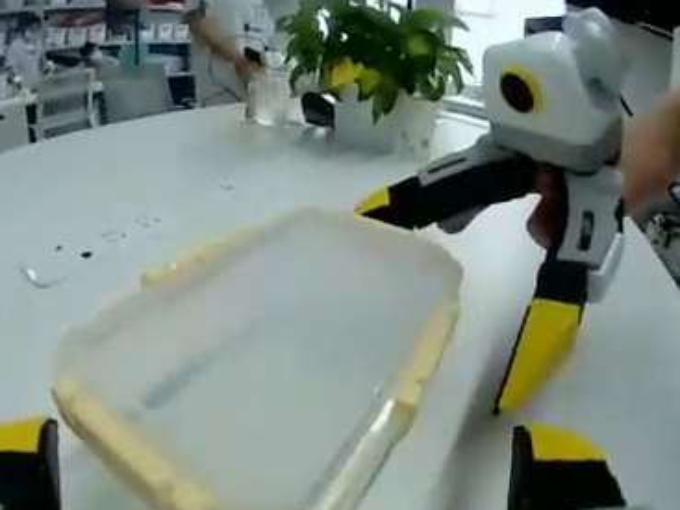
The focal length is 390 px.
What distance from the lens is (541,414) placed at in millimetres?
199

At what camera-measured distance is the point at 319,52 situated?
0.63m

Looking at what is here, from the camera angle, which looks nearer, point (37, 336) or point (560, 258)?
point (560, 258)

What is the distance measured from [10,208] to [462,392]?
0.51 meters

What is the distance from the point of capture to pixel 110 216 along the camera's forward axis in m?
0.36

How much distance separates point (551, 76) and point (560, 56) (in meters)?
0.01

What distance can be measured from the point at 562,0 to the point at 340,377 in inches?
239.99

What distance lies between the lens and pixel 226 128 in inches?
31.53

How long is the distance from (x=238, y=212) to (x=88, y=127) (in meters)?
2.74

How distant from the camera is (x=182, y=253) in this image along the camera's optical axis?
1.023 ft

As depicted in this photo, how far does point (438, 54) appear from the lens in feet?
2.02

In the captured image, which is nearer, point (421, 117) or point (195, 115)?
point (421, 117)

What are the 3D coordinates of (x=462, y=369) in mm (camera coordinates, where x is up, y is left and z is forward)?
(-71, -78, 230)

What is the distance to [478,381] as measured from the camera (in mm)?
222

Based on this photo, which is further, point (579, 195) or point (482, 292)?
point (482, 292)

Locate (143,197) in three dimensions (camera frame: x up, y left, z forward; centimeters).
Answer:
(6.7, 22.7, 41.1)

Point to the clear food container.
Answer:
(267, 362)

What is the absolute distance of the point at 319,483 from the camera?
15.3 centimetres
